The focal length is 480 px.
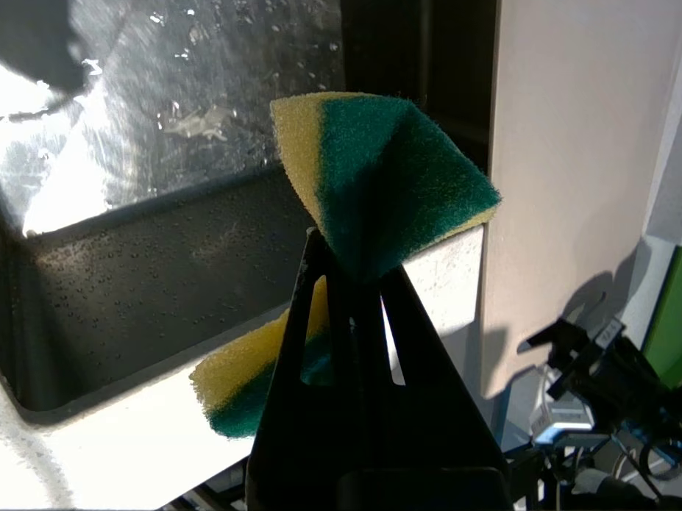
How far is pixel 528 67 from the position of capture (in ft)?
1.21

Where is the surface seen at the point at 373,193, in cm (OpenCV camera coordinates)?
(0.7, -1.4, 10.7)

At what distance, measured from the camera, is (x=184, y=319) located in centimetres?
31.7

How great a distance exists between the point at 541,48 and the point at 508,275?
193mm

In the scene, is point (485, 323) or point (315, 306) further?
point (485, 323)

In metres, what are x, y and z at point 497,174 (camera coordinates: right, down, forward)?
(0.123, -0.064, 0.387)

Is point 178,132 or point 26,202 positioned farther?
point 178,132

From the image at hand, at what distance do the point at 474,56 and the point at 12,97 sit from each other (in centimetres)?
43.7

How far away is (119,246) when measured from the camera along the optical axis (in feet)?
1.29

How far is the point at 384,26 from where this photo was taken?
534 millimetres

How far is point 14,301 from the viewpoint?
0.31 meters

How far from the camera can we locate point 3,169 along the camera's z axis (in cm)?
35.9

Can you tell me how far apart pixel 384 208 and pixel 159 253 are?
0.32m

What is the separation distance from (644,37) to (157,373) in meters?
0.49

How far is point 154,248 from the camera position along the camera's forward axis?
1.283ft

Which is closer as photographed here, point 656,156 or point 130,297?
point 130,297

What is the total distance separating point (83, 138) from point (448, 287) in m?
0.33

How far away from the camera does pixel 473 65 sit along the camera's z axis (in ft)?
1.71

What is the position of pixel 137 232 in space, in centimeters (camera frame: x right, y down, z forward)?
(-18.2, -2.0, 41.1)

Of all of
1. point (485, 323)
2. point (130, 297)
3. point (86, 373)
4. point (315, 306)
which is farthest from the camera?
point (485, 323)

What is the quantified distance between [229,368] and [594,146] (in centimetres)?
44.8

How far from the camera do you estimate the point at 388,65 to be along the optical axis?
1.825 ft

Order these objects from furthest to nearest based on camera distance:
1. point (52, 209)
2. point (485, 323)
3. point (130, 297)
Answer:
point (485, 323) → point (52, 209) → point (130, 297)
